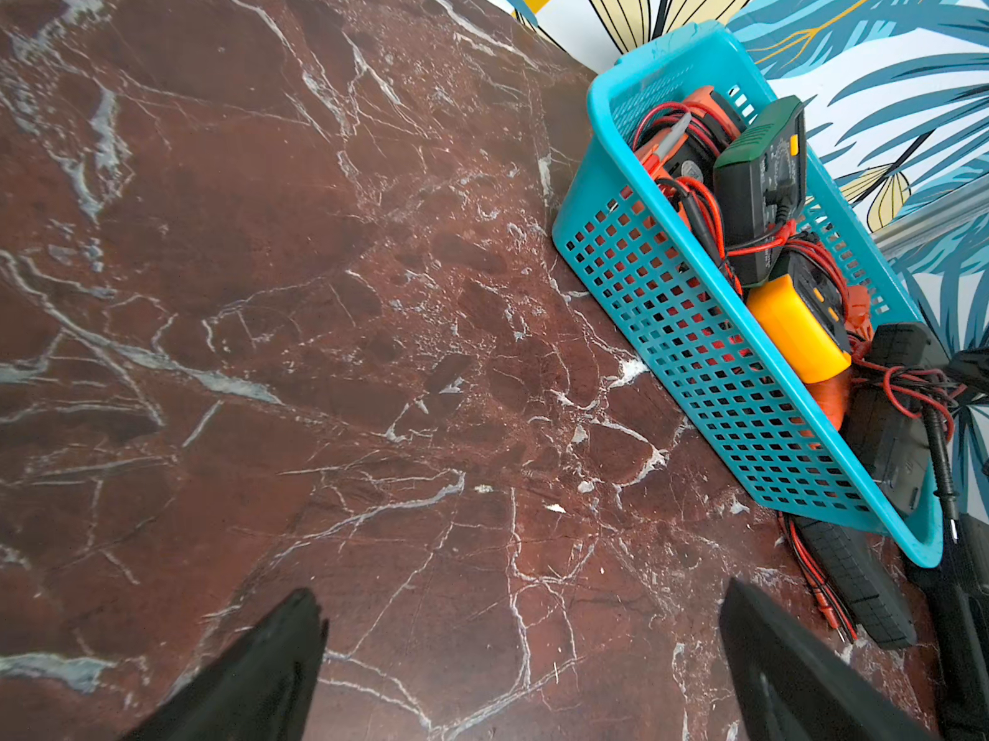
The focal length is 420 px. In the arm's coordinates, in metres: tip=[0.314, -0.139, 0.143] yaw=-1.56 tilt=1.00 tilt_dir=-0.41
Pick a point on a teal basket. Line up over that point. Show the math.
Teal basket: at (626, 244)
Spot straight below the gripper: (374, 579)
Offset right in the picture ≈ 0.114 m
Offset up in the picture ≈ 0.182 m
Picture right, in the arm's axes = (cos(yaw), sin(yaw)) = (cos(-1.56), sin(-1.56)) = (0.011, -1.000)
Picture up, in the arm's axes = (-sin(yaw), cos(yaw)) = (1.000, 0.011)
Move = offset right × picture right + offset up × picture up = 0.114 × (0.011, -1.000) + 0.182 × (1.000, 0.011) = (0.183, -0.112) m
Target = tip + move = (0.314, -0.139) + (0.183, -0.112) = (0.497, -0.251) m
Length of the move = √(0.183² + (-0.112)²) = 0.215 m
Lined up to begin with (within 0.02 m)? 0.215 ≥ 0.02, so no
